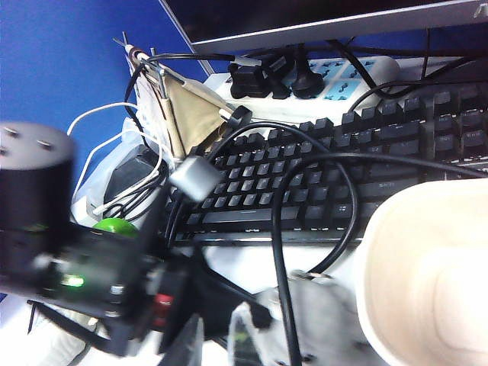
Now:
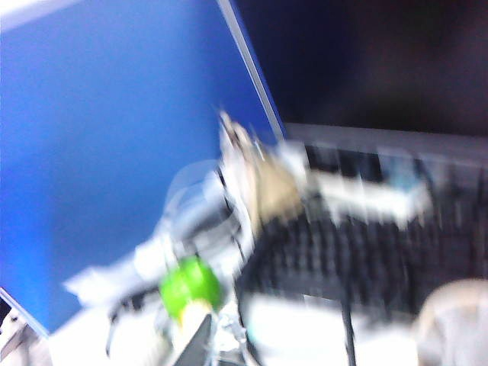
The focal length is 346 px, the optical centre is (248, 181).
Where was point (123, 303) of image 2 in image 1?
hidden
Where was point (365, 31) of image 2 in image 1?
out of view
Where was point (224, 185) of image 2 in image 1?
[141, 127]
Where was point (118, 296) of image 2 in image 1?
hidden
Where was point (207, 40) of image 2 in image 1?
out of view
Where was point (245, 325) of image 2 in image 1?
hidden
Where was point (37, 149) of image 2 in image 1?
out of view
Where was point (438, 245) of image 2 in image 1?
[382, 146]
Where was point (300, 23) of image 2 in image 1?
out of view
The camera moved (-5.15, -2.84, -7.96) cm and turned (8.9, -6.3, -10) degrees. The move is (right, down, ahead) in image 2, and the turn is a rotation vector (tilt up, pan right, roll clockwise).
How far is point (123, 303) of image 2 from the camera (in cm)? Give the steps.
Match in image 1: hidden, so can't triangulate
Depth: about 57.9 cm
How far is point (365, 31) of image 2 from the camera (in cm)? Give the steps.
Match in image 1: out of view, so can't triangulate
Depth: about 31.8 cm
